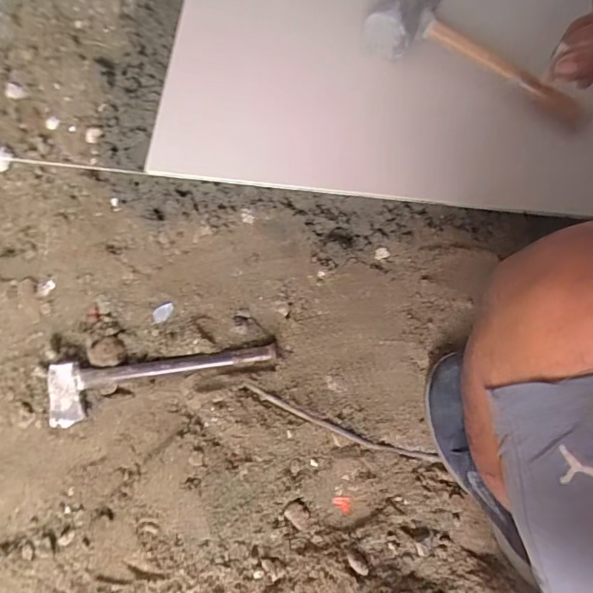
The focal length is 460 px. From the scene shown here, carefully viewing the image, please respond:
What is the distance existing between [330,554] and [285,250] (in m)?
0.370

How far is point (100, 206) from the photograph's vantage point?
0.641 metres

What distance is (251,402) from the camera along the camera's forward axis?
54.9 cm

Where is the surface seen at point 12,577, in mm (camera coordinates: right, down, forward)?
(-317, 313, 512)

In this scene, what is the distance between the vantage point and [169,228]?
63.5 cm

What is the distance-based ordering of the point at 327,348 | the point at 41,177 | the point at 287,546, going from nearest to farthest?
the point at 287,546, the point at 327,348, the point at 41,177

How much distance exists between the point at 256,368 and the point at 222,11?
41.4 centimetres

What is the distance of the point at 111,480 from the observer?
529 mm

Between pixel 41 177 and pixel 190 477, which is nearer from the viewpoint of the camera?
pixel 190 477

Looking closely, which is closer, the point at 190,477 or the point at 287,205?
the point at 190,477

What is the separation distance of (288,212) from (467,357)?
15.31 inches

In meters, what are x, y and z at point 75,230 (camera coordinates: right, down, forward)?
(-0.298, -0.089, 0.618)

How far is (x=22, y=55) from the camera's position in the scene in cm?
67.5

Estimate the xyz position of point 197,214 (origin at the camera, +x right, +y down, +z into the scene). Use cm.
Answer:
(-13.6, -11.4, 63.2)

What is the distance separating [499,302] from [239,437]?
0.375 metres

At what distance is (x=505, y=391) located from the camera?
242 mm

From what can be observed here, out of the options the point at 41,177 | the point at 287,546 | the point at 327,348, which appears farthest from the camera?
the point at 41,177

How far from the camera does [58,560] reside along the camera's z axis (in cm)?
50.9

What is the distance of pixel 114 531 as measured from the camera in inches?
20.24

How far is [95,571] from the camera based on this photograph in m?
0.508

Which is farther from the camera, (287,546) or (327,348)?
(327,348)

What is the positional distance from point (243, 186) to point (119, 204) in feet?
0.600

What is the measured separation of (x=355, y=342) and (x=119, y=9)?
2.018ft
